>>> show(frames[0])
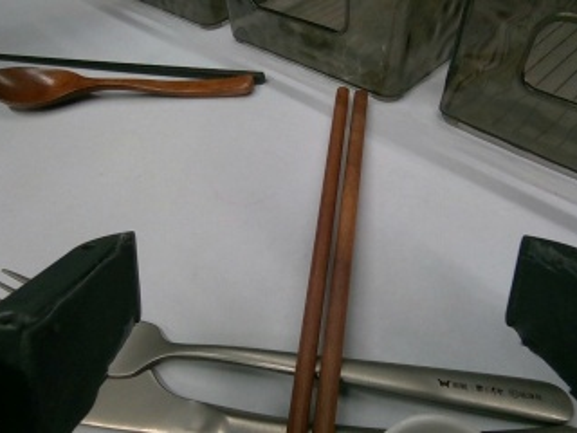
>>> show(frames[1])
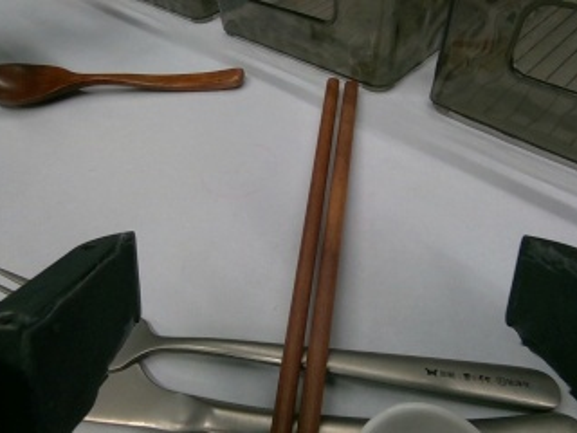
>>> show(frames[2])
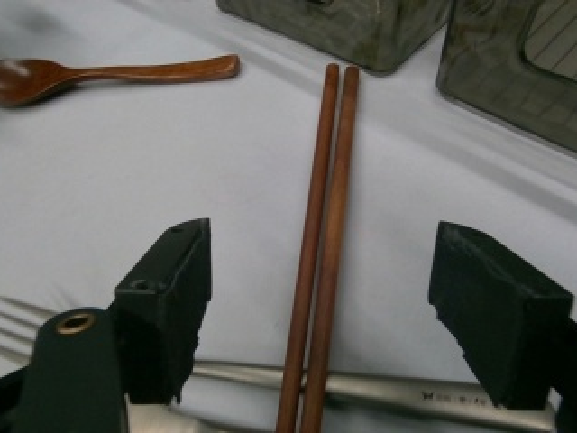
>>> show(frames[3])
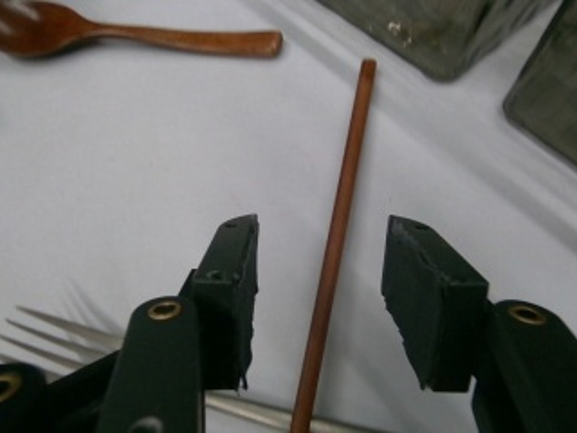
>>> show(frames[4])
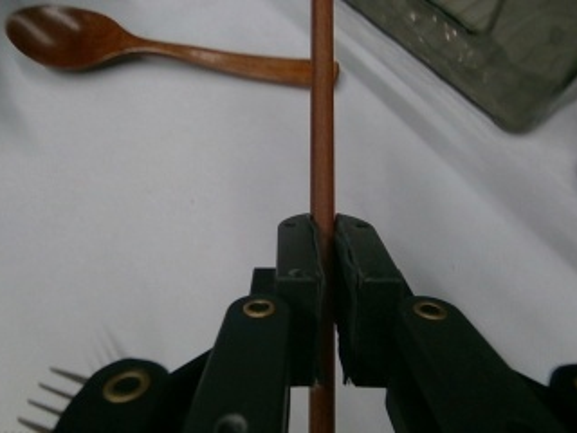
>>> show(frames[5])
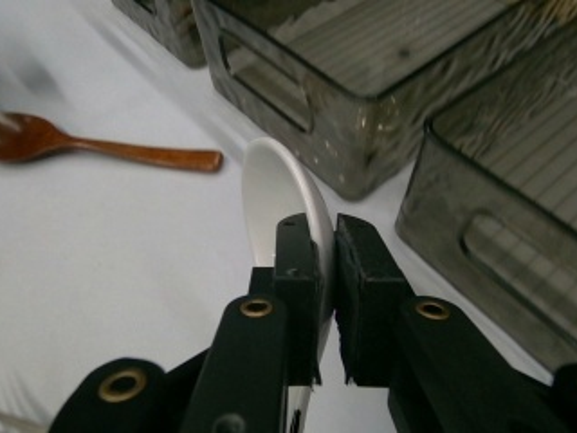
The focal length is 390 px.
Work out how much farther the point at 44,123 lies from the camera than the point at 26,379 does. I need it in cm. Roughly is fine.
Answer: 8 cm.
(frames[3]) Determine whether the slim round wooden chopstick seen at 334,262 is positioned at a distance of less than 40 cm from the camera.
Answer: Yes.
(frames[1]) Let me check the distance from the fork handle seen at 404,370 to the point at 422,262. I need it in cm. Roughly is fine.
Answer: 4 cm.
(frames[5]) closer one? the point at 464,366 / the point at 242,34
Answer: The point at 464,366.
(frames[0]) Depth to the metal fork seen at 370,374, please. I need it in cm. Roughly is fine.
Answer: 13 cm.
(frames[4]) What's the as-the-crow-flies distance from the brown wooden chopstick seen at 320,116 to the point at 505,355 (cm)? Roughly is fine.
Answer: 11 cm.
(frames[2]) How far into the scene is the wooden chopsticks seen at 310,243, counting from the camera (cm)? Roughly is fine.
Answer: 16 cm.
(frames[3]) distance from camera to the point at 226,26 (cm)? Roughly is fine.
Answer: 22 cm.
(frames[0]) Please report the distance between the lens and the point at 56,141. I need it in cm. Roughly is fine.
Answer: 23 cm.
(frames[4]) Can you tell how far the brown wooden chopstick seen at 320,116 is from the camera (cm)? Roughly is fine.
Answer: 10 cm.
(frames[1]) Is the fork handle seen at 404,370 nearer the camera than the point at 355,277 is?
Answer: Yes.
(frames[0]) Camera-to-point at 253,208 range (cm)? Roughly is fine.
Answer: 18 cm.
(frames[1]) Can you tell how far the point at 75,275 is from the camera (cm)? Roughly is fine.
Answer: 7 cm.
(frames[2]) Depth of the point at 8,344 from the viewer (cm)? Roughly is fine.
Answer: 16 cm.
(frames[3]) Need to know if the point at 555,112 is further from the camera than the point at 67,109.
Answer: No.
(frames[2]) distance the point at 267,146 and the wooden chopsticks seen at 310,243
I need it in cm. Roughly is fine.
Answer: 6 cm.
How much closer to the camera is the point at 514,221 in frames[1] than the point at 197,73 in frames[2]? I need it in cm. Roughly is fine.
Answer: 7 cm.
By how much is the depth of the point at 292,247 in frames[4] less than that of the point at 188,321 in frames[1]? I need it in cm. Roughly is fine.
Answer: 6 cm.
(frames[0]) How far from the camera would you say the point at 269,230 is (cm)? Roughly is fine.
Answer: 17 cm.
